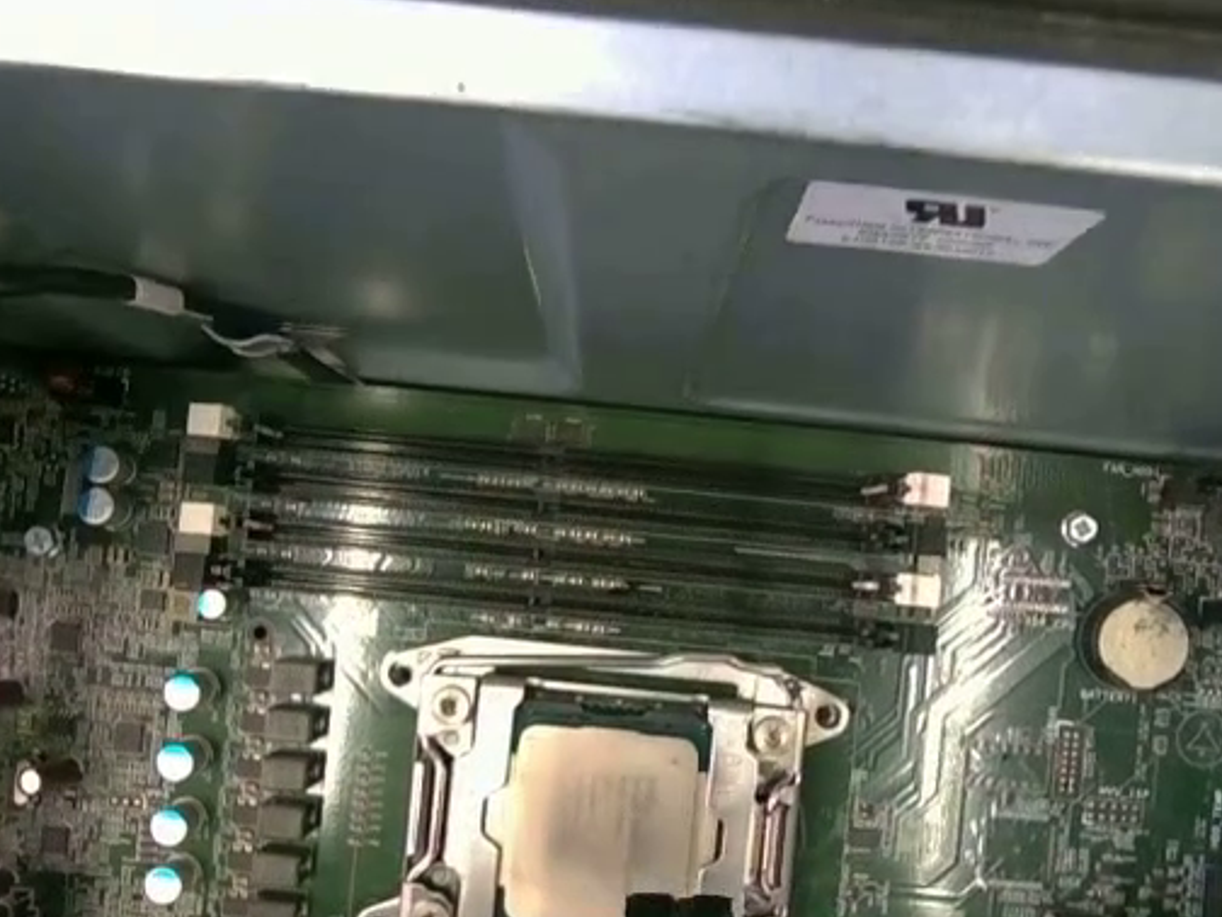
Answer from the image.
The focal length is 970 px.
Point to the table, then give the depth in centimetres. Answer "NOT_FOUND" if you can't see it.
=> NOT_FOUND
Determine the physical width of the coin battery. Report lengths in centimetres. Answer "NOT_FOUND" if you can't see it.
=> 2.3 centimetres
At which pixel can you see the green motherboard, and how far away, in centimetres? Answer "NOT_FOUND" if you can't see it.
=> [1009, 777], 21.2 centimetres
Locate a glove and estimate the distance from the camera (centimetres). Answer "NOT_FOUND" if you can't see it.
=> NOT_FOUND
